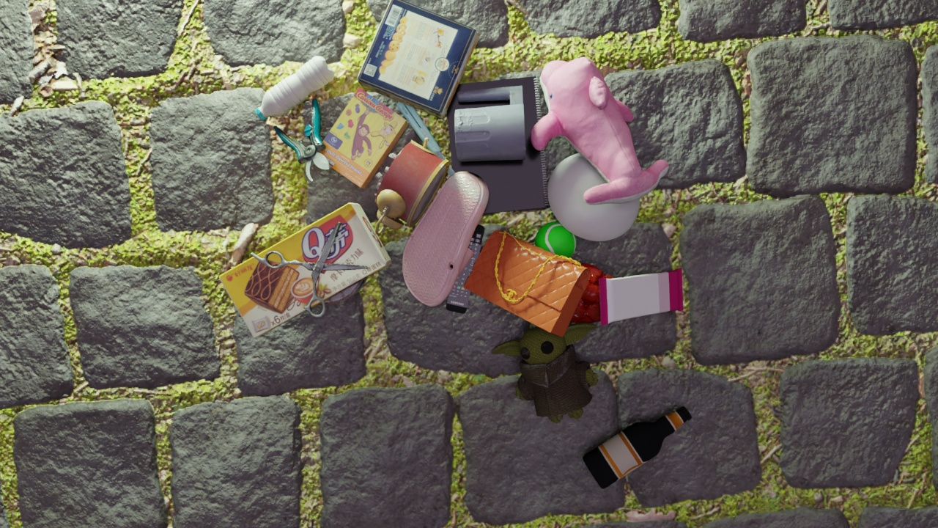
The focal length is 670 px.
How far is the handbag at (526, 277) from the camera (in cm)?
101.6
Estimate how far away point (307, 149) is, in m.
1.035
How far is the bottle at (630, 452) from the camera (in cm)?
107.0
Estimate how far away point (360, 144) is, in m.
1.040
